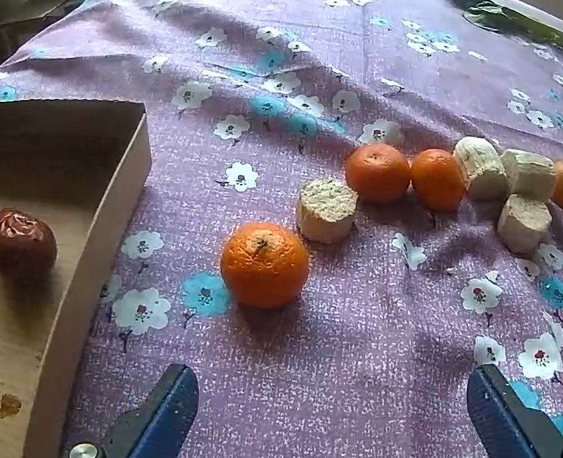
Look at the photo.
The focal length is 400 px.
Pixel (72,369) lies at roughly 13.4 cm from the camera.
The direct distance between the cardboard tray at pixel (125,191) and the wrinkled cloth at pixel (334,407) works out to 13.0 cm.
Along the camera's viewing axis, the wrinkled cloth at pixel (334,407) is 14.6 cm out.
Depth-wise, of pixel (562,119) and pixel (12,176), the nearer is pixel (12,176).
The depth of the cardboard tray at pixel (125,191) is 17.4 cm.
